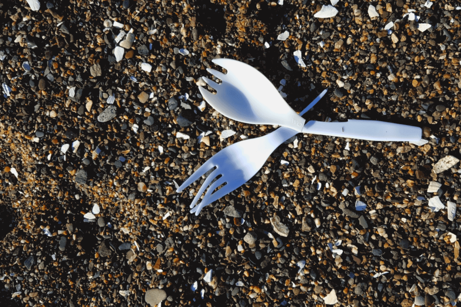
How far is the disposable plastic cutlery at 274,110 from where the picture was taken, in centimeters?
19.7
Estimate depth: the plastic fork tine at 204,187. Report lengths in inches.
7.5
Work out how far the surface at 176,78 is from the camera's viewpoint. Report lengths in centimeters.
20.2
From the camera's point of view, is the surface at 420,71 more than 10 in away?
no
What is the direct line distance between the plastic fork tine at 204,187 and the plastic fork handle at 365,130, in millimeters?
95
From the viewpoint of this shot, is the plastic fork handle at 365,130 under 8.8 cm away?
no
